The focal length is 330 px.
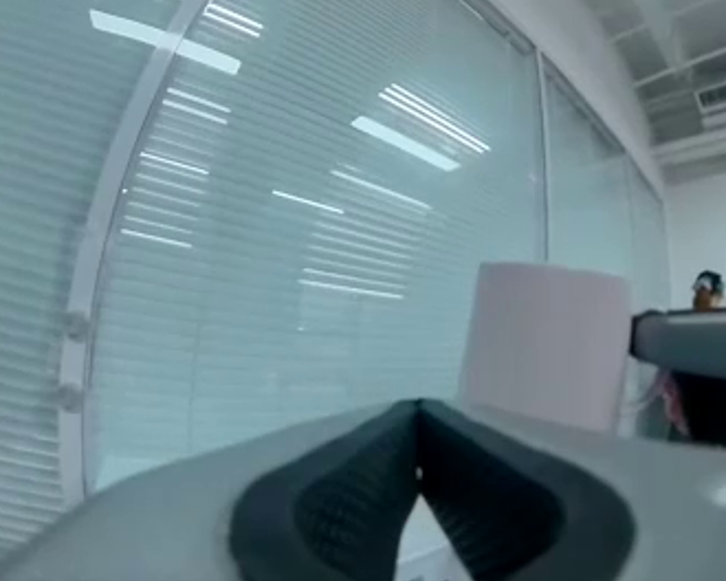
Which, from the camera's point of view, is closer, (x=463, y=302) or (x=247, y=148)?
(x=247, y=148)

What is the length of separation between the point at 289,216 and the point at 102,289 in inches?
13.51

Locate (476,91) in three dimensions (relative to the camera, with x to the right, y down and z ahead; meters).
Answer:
(0.371, -0.658, 0.935)

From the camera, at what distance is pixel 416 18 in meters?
0.808

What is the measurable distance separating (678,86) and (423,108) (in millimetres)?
3415

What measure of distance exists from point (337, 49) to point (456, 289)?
2.228 feet

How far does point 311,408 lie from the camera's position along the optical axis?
25.24 inches

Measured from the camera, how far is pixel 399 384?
750mm

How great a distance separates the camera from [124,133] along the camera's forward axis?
45.3 cm

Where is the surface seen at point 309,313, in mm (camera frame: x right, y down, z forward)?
(-104, 45, 641)

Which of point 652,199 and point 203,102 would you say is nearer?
point 203,102

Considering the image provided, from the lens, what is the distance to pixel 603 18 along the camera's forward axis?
1.820m

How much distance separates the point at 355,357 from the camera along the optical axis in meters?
0.694

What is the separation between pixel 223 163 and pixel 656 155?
12.289 ft

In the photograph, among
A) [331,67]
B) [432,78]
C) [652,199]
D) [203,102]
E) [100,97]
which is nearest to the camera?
[100,97]

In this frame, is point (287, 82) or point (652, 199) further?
point (652, 199)

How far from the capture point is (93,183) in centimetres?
43.3

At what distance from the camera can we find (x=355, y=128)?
27.44 inches

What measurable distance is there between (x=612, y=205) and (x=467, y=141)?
1.297m

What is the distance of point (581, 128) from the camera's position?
1402 mm

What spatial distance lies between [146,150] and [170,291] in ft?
0.782

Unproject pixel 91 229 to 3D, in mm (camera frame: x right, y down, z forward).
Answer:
(-420, -79, 435)

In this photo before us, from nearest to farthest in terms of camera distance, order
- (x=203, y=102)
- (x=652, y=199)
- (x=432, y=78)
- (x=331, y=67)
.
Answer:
(x=203, y=102) → (x=331, y=67) → (x=432, y=78) → (x=652, y=199)
